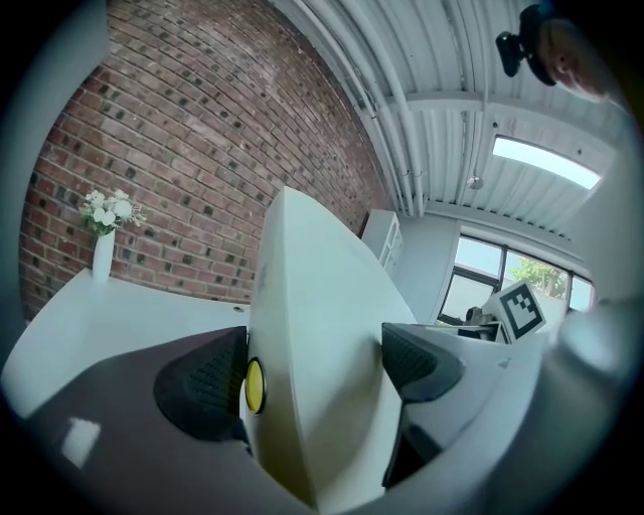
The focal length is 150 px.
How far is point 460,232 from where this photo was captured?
1.92 m

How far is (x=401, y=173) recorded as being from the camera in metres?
1.57

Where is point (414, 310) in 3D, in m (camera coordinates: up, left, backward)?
(-0.848, -1.460, -2.040)

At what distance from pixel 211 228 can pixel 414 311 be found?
261.0 centimetres

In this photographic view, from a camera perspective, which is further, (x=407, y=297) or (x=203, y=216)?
(x=407, y=297)

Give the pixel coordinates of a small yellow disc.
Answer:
[254, 384]

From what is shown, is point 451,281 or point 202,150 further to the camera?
point 451,281

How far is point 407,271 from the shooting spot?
2256mm

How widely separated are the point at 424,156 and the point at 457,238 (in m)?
1.39

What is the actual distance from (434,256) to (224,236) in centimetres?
268.8

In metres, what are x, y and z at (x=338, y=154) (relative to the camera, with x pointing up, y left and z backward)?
(0.798, -0.154, -1.065)

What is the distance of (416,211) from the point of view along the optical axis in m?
2.23

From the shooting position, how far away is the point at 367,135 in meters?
1.29

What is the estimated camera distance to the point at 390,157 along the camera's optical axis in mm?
1470

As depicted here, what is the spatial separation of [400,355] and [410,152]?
1855 millimetres

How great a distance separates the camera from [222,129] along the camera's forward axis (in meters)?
0.49

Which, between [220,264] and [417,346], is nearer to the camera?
[417,346]

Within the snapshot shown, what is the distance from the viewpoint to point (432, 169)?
1.65 m
